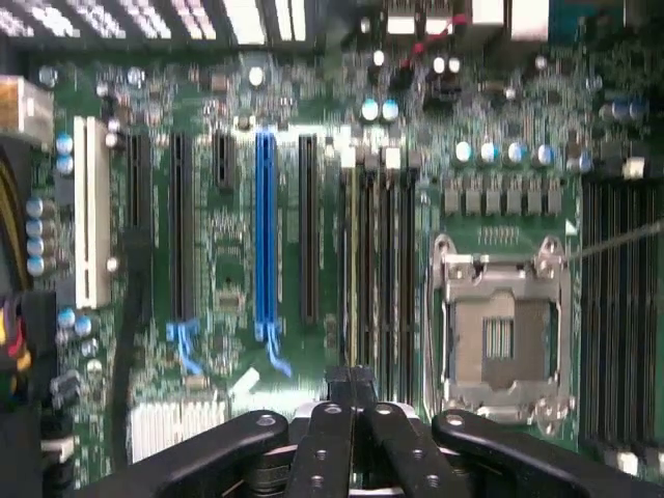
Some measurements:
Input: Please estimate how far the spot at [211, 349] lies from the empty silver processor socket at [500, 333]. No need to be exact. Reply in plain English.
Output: Straight-line distance, the spot at [211, 349] to the empty silver processor socket at [500, 333]: 15 cm.
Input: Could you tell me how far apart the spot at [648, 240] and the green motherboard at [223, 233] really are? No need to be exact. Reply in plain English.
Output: Taking depth into account, the spot at [648, 240] and the green motherboard at [223, 233] are 22 cm apart.
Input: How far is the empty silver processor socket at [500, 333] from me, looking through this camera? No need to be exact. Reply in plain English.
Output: The camera is separated from the empty silver processor socket at [500, 333] by 21 cm.
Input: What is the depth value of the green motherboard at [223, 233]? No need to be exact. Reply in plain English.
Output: The distance between the lens and the green motherboard at [223, 233] is 20 cm.
